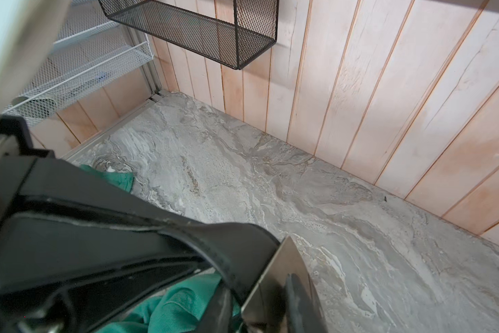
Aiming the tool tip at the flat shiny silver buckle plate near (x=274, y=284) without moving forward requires 0.5 cm to the right and 0.5 cm up.
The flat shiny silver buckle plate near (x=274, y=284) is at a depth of 9.2 cm.
